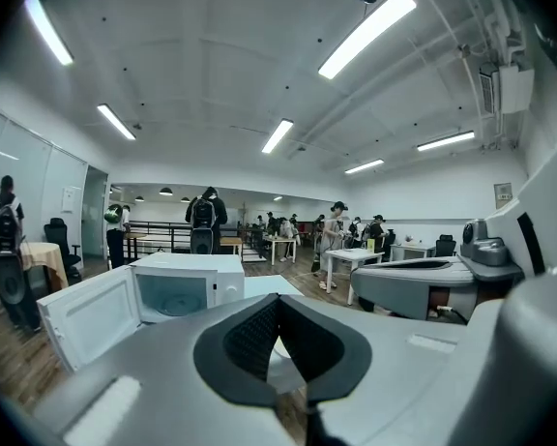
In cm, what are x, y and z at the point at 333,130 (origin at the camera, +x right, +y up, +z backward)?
(128.3, 218.8, -297.4)

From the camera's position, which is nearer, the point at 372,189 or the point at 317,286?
the point at 317,286

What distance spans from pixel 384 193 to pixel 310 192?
2517 millimetres

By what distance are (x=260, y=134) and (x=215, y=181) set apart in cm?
175.9

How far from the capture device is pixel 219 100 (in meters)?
2.301

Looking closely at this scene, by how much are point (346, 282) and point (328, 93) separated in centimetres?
369.1

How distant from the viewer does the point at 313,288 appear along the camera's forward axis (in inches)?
98.35

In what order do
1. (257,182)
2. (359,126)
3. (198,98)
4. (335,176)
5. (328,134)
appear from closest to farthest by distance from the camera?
1. (198,98)
2. (359,126)
3. (328,134)
4. (257,182)
5. (335,176)

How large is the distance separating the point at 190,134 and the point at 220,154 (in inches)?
41.91

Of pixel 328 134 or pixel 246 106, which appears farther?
pixel 328 134

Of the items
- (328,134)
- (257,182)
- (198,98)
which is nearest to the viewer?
(198,98)

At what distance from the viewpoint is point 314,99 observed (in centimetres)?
222.8

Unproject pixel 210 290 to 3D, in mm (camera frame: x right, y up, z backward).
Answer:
(-247, -246, -473)

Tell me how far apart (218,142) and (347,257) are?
4.266 meters

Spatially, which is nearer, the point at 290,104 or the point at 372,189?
the point at 290,104

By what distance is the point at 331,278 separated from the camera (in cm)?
229.1

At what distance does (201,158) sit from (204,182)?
0.700 m

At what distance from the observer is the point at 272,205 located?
607.8 cm

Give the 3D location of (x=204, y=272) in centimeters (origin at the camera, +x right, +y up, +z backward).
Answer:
(-25.9, -17.3, -46.6)

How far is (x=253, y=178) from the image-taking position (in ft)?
13.671

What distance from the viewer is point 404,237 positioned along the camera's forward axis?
11.848ft

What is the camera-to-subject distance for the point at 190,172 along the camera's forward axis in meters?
3.461

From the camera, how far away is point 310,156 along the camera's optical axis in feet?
14.530
